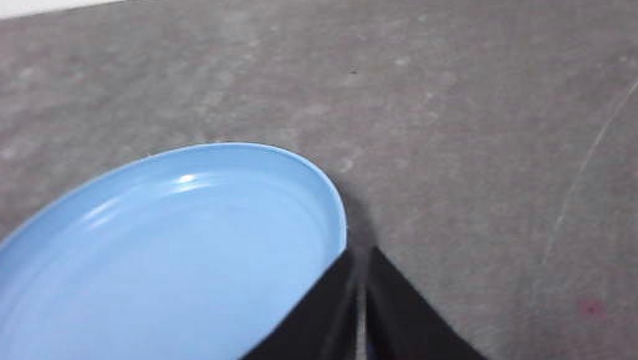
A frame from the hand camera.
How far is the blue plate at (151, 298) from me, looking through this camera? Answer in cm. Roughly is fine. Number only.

29

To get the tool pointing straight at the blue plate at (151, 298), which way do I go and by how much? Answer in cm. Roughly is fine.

left by 11; down by 11

